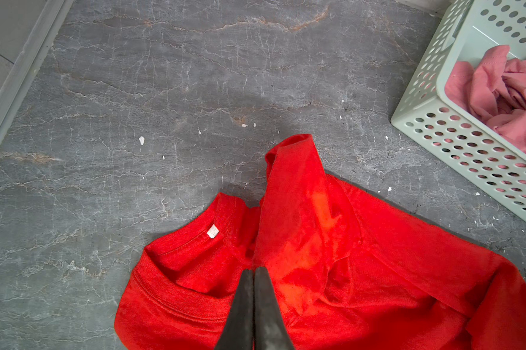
Prompt: fingertips—the bright red t-shirt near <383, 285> distance?
Response: Around 23.5 centimetres.

Prompt: fingertips—the white label near <212, 232> distance?
Response: Around 14.8 centimetres.

